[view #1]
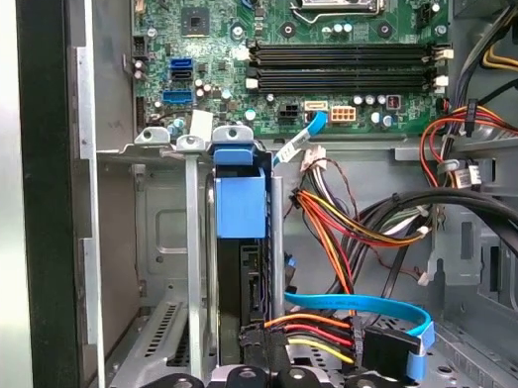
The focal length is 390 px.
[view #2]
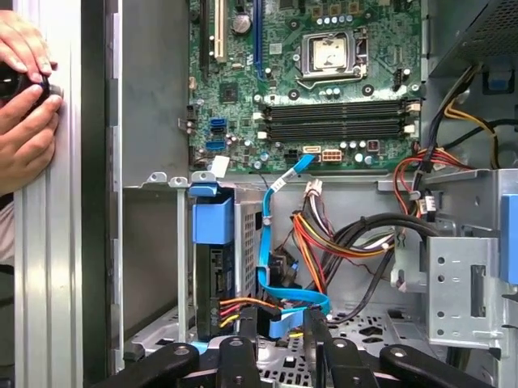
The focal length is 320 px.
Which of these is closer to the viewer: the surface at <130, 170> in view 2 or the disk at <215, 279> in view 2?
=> The disk at <215, 279> in view 2.
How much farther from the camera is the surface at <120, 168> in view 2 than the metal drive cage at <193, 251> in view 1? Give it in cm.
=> 4.4 cm.
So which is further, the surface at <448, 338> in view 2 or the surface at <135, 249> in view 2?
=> The surface at <135, 249> in view 2.
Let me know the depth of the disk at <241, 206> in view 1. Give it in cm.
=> ~17.2 cm.
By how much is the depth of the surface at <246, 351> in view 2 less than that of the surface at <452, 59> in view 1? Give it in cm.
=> 21.8 cm.
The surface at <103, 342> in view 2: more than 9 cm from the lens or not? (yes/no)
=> Yes.
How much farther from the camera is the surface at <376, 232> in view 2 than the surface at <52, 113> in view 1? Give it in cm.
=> 18.0 cm.
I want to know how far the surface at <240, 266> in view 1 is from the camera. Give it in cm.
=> ~17.8 cm.
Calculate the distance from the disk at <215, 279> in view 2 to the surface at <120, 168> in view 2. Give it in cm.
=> ~10.0 cm.
